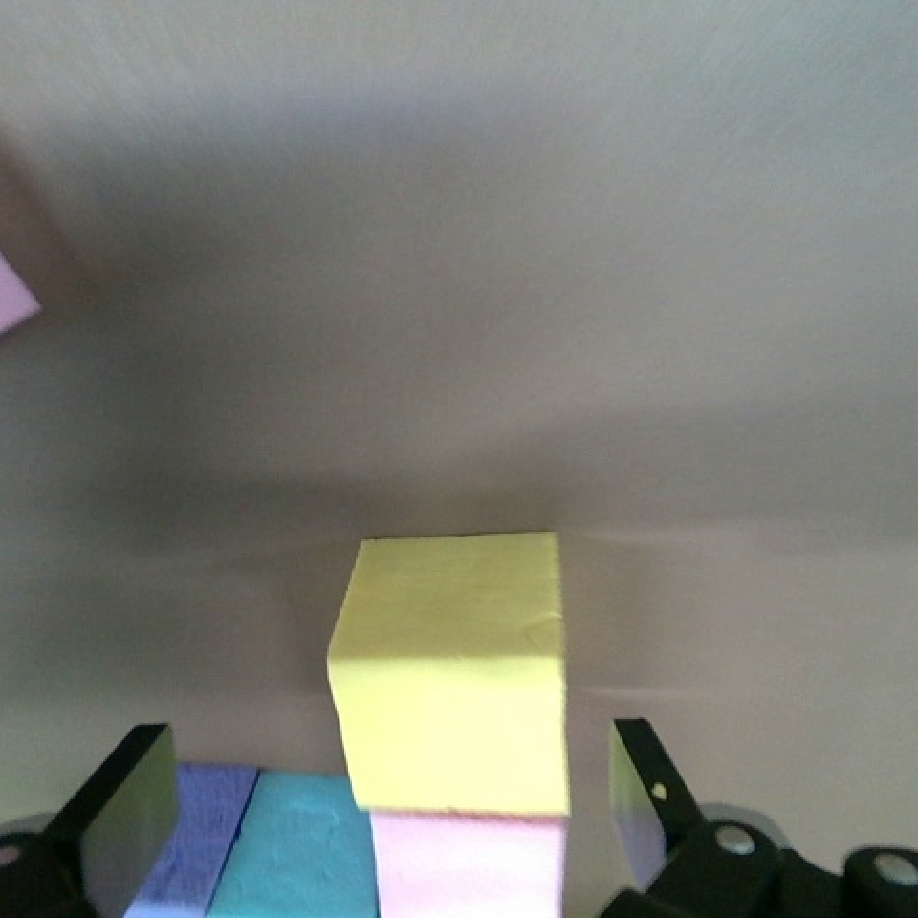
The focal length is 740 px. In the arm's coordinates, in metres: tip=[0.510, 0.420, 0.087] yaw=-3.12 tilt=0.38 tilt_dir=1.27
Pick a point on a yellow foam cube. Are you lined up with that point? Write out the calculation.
Yellow foam cube: at (454, 674)
Where the gripper would land: (417, 632)
Error right in the image ≈ 0.011 m
Error up in the image ≈ -0.004 m
Image right, in the arm's axes = (cos(yaw), sin(yaw)) = (cos(-3.12), sin(-3.12)) = (-1.000, -0.022)
Image up, in the arm's axes = (-sin(yaw), cos(yaw)) = (0.022, -1.000)
Move = error right × image right + error up × image up = 0.011 × (-1.000, -0.022) + (-0.004) × (0.022, -1.000) = (-0.011, 0.004) m
Goal = tip + move = (0.510, 0.420) + (-0.011, 0.004) = (0.499, 0.424) m
Distance to move = √((-0.011)² + 0.004²) = 0.012 m
Lined up (within 0.02 m)? 0.012 < 0.02, so yes
